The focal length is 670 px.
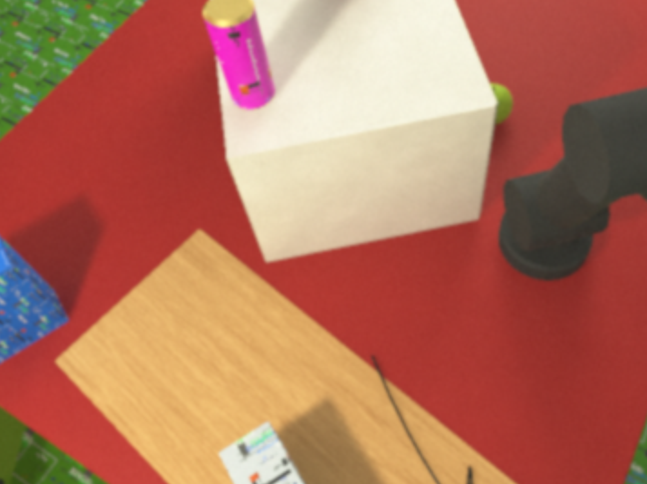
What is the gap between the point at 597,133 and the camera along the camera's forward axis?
55.5 cm

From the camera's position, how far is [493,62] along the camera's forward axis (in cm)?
109.1

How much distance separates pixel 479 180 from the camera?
86.1 centimetres

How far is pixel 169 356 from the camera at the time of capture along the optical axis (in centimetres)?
89.4

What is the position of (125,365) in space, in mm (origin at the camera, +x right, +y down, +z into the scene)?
(-255, 158, 894)

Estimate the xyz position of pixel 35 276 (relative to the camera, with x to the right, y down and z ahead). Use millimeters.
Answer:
(-376, 44, 899)

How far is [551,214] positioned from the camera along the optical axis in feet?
2.531

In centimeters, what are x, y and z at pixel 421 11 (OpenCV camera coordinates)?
(12.4, -29.1, 82.8)

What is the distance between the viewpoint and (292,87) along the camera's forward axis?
2.580 ft

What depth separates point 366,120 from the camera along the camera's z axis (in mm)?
749

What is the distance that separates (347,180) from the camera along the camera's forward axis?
0.814 metres

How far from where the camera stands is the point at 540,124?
101.7cm
